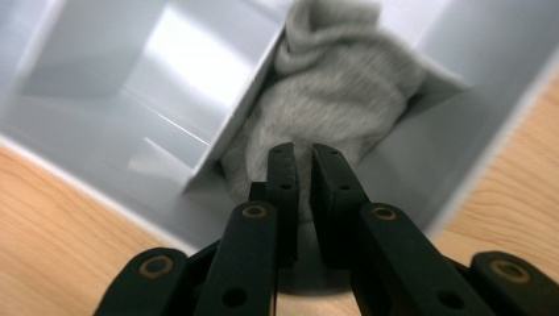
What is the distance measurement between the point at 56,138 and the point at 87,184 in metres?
0.02

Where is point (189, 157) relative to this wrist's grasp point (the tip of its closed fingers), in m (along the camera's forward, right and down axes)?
(0.018, -0.050, -0.007)

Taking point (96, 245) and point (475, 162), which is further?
point (96, 245)

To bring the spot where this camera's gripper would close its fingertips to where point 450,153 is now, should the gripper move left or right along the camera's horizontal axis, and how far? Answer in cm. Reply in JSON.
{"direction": "right", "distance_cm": 4.0}

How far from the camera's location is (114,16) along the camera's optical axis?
0.11 meters

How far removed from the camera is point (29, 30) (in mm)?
139

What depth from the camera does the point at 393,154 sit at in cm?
9.8

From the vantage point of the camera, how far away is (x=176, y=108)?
5.66 inches

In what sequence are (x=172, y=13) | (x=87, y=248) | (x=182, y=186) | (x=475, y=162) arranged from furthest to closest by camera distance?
(x=87, y=248) → (x=172, y=13) → (x=182, y=186) → (x=475, y=162)

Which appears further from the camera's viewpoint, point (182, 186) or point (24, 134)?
point (182, 186)

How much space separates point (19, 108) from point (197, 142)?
2.74 inches

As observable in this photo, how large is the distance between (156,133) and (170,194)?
0.05 m

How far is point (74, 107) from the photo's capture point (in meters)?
0.11

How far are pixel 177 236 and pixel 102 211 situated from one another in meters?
0.11

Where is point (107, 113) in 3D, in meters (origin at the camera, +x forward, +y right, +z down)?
(0.119, -0.072, -0.018)

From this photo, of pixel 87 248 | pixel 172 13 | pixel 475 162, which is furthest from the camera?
pixel 87 248

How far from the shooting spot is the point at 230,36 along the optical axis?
0.14 meters

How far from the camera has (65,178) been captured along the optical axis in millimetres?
69

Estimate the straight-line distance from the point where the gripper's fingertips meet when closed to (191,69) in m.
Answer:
0.08

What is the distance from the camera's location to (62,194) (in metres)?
0.15

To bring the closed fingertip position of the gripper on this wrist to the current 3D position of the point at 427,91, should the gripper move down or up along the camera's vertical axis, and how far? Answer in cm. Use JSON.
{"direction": "up", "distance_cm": 2.9}

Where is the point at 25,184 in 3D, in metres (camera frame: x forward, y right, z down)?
(0.153, -0.136, 0.015)

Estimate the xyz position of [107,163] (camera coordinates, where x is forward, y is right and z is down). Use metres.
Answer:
(0.085, -0.051, 0.002)

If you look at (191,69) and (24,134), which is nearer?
(24,134)

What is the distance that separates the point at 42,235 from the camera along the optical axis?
0.514 ft

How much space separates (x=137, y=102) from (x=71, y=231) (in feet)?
0.27

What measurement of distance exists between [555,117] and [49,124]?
218 millimetres
